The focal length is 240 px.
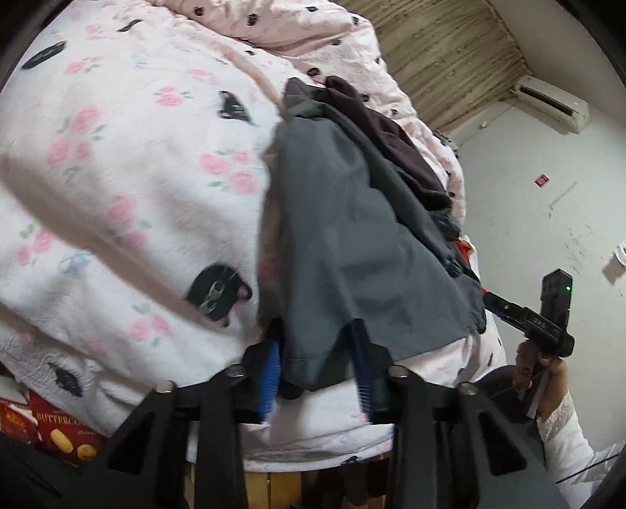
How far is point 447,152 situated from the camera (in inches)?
25.83

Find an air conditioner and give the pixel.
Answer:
(551,101)

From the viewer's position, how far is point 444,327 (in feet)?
0.52

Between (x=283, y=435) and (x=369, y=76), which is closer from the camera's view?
(x=283, y=435)

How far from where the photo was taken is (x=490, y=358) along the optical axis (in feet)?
1.26

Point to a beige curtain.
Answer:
[449,59]

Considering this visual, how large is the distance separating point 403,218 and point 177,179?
14.6 cm

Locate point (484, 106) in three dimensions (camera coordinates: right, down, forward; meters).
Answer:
(1.721, -1.614, 1.569)

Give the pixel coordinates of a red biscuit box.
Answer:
[66,430]

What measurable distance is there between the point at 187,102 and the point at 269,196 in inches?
2.63

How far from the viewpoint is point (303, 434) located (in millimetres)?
115

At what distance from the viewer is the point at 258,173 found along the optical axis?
0.338ft

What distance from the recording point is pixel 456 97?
1575 millimetres

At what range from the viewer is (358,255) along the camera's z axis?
0.12 m

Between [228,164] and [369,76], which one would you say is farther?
[369,76]

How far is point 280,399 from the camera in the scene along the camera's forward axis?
0.11 m

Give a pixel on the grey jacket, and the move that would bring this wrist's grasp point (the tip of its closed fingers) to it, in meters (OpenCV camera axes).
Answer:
[351, 250], offset (0.018, -0.042, -0.017)

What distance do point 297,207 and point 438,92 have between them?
2.45 metres

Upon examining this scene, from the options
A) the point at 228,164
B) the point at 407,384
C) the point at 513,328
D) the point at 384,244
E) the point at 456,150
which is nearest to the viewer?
the point at 407,384

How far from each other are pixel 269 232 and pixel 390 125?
1.047ft

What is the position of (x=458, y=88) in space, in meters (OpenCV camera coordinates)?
(1.365, -1.674, 1.495)
